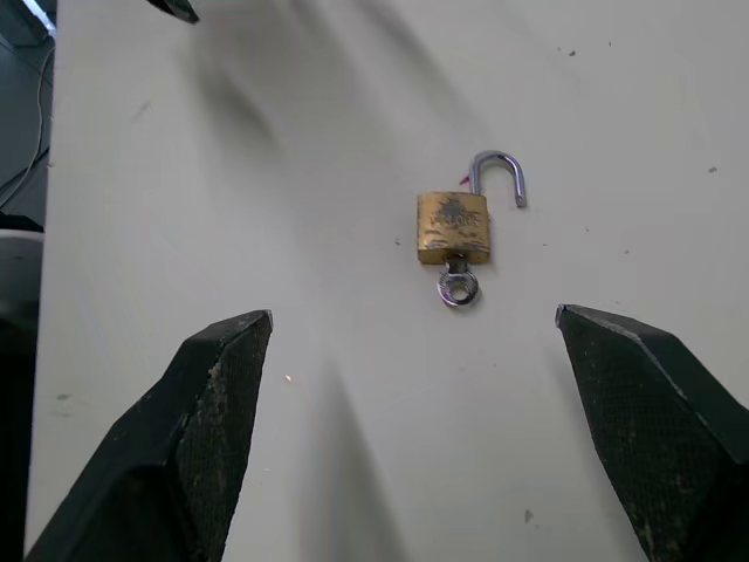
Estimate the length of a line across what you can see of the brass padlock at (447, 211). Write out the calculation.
Physical size ≈ 2.7 cm
Edge pixels: (419, 196), (489, 235)
Size in the image = sqrt((489 - 419)^2 + (235 - 196)^2) = 80 px
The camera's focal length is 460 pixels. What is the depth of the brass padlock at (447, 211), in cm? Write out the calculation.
Distance from the camera = focal length * physical size / size in the image = 460 * 2.7 / 80 = 15.5 cm
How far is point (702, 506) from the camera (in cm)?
6.0
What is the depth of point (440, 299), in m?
0.146
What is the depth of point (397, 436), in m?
0.127
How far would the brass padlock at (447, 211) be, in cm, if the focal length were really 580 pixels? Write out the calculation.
Distance from the camera = focal length * physical size / size in the image = 580 * 2.7 / 80 = 19.6 cm
